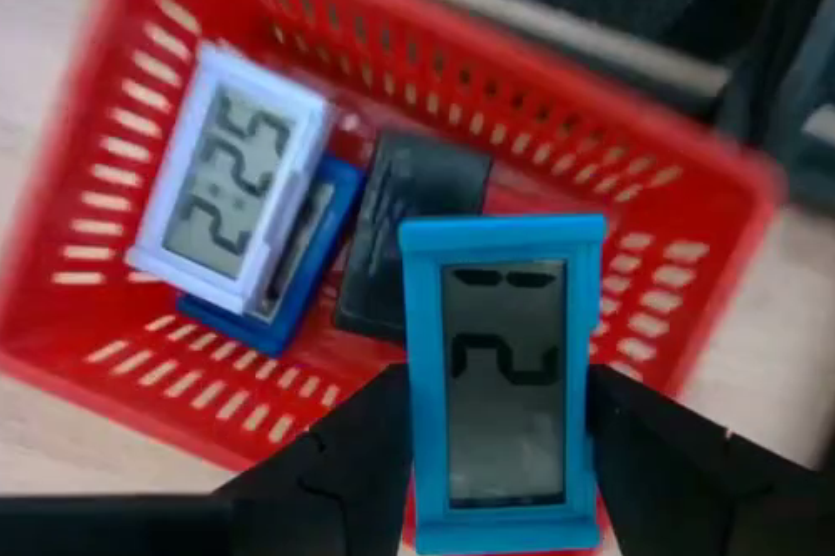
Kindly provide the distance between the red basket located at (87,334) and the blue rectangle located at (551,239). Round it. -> 5 inches
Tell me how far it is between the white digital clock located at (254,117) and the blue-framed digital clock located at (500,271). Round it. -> 3 inches
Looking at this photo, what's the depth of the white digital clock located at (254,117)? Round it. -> 5 inches
